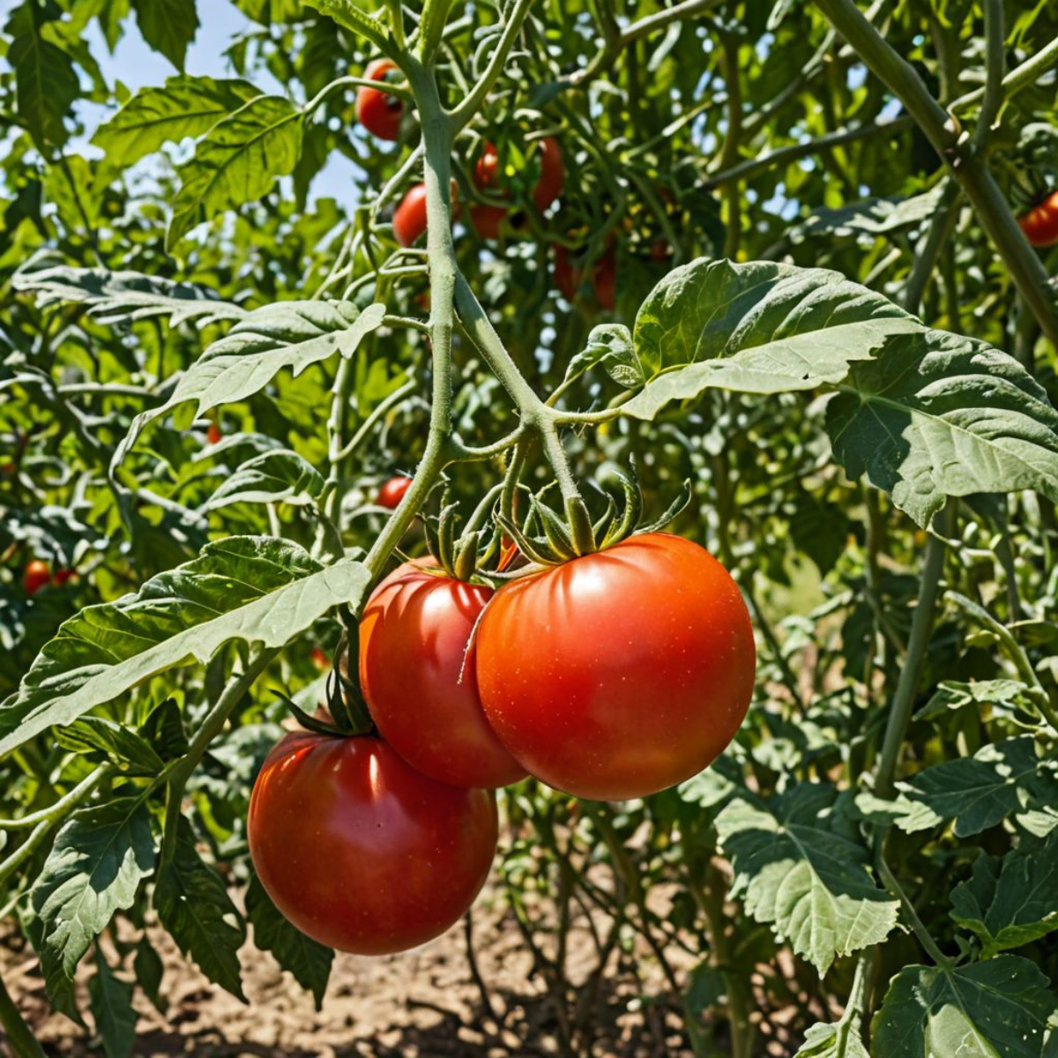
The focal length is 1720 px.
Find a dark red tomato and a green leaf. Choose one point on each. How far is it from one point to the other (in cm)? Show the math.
Dark red tomato: at (619, 666), depth ~ 48.7 cm
Green leaf: at (755, 331), depth ~ 48.5 cm
Difference in the image plane ~ 10.2 cm
Depth difference = 48.7 - 48.5 = 0.2 cm
Total distance = sqrt(difference in the image plane**2 + depth difference**2) = sqrt(10.2**2 + 0.2**2) = 10.2 cm
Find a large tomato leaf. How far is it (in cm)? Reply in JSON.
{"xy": [263, 354], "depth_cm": 51.5}
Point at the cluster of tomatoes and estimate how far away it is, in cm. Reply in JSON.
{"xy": [494, 723], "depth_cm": 50.8}
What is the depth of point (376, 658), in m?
0.533
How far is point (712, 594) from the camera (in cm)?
49.7
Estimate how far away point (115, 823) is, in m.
0.565
